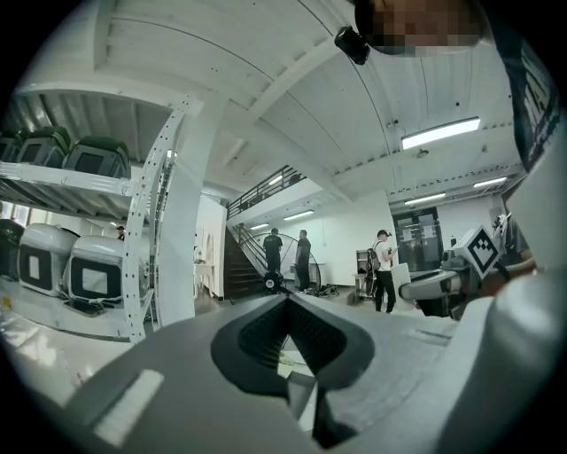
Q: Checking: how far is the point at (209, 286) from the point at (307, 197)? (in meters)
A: 3.12
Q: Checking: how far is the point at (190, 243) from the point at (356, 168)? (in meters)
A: 2.74
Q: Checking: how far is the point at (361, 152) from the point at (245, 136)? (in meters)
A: 1.81
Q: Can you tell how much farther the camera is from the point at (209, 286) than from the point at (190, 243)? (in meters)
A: 1.96
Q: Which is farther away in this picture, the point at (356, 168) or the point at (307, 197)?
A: point at (307, 197)
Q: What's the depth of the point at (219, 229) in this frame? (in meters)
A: 2.76
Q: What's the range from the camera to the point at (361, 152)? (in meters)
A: 1.88
